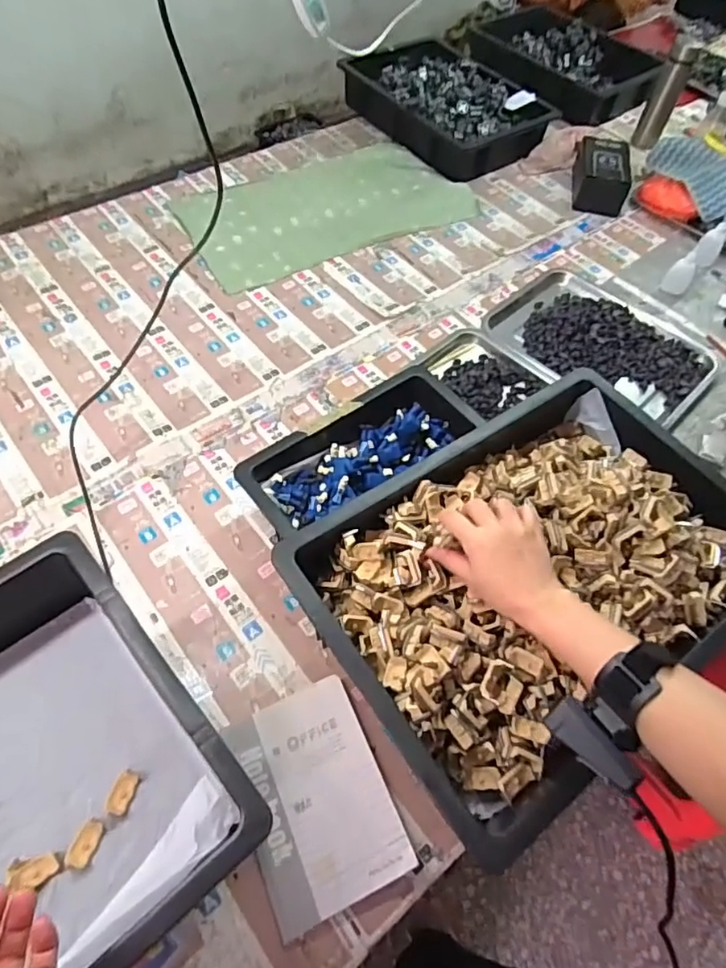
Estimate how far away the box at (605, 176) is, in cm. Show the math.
Edge pixels: (601, 138), (601, 216)
Actual size ≈ 17.4 cm
Size in the image = 216 - 138 = 78 px
Focal length ≈ 560 px
Depth = focal length * actual size / size in the image = 560 * 17.4 / 78 = 124.9 cm
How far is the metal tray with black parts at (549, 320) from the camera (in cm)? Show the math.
Edge pixels: (500, 304), (699, 401)
Actual size ≈ 38.6 cm
Size in the image = sqrt((699 - 500)^2 + (401 - 304)^2) = 221 px
Depth = focal length * actual size / size in the image = 560 * 38.6 / 221 = 97.8 cm
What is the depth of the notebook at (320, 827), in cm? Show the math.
Edge pixels: (266, 706), (351, 906)
Actual size ≈ 22.1 cm
Size in the image = sqrt((351 - 266)^2 + (906 - 706)^2) = 217 px
Depth = focal length * actual size / size in the image = 560 * 22.1 / 217 = 57.0 cm
